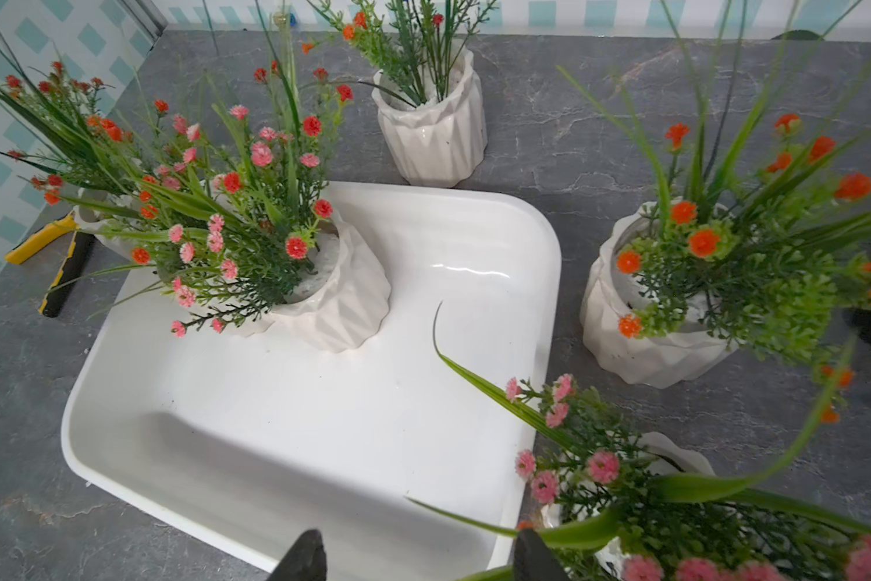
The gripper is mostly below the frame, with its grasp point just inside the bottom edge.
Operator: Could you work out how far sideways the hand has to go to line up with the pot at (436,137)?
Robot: 0.4 inches right.
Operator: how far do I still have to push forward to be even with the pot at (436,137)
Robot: That'd be 11.4 inches.
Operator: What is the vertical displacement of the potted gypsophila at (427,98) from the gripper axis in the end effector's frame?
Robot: Looks like 4.3 inches up.
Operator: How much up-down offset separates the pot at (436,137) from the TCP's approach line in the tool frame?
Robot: Target offset 3.2 inches up.
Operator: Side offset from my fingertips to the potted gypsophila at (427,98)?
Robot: 0.1 inches right, approximately.
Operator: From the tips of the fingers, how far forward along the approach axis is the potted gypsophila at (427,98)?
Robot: Close to 12.3 inches.
